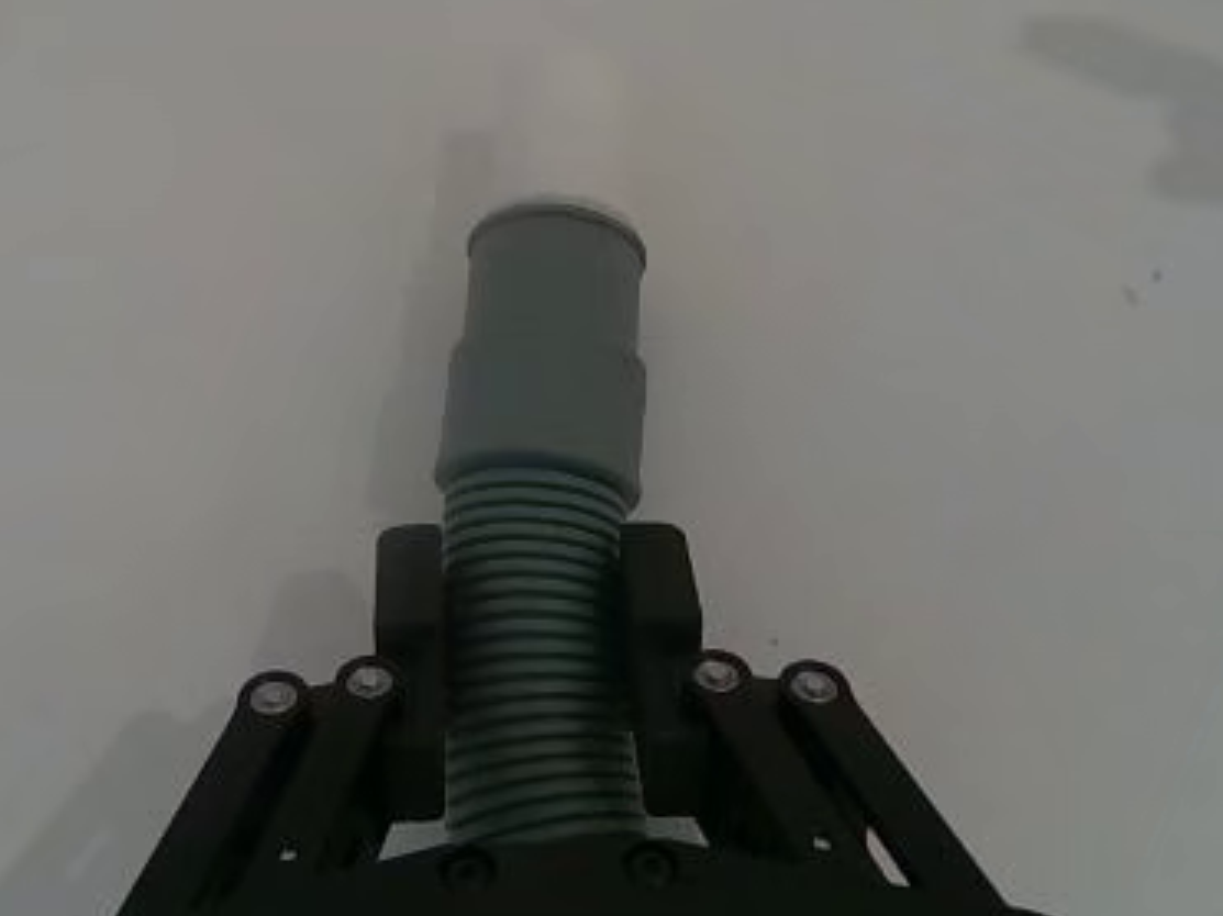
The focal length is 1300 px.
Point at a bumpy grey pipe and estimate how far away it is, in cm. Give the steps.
Pixel: (542, 406)
Edge pixels: (446, 522), (621, 522)
Size in pixels = 621 - 446 = 175 px
Physical size ≈ 2.1 cm
Depth = focal length * physical size / size in pixels = 1300 * 2.1 / 175 = 15.6 cm
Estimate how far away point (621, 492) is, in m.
0.162
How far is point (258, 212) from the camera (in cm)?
21.4
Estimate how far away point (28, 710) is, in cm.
18.0
